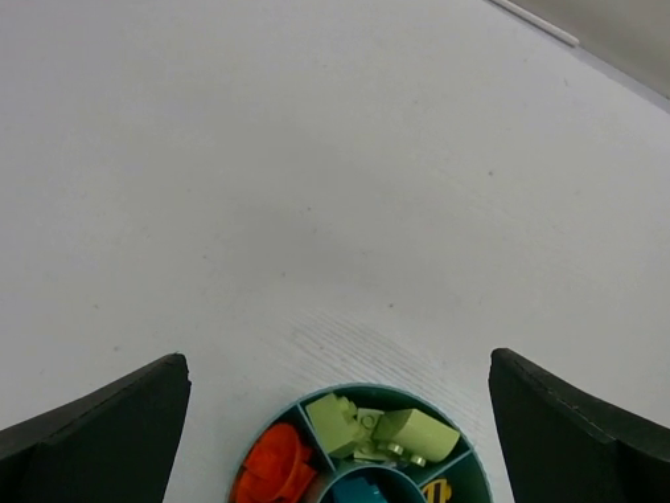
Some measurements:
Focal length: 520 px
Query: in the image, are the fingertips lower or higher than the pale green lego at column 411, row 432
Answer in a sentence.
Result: The fingertips are higher in the image.
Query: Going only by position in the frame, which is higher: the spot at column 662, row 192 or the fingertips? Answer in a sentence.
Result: In the frame, the spot at column 662, row 192 appears higher than the fingertips.
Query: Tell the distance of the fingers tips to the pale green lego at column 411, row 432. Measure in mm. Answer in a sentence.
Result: The distance separating the pale green lego at column 411, row 432 from the fingertips is 159 millimetres.
